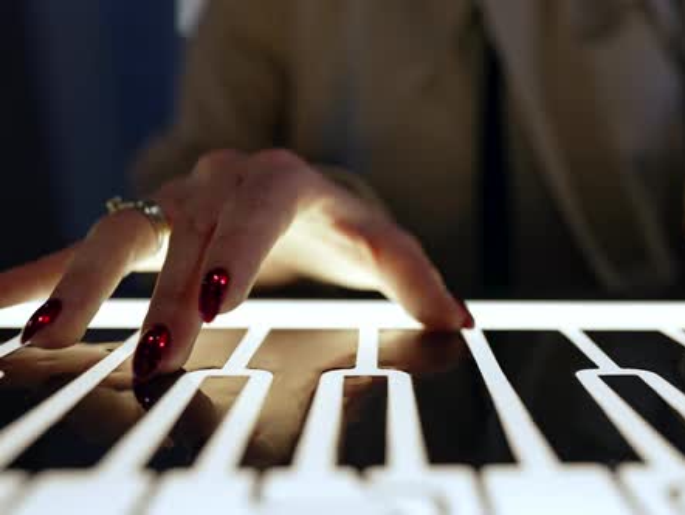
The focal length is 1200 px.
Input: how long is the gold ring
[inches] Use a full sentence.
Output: In the real world, the longest dimension of the gold ring is about 0.8 inches.
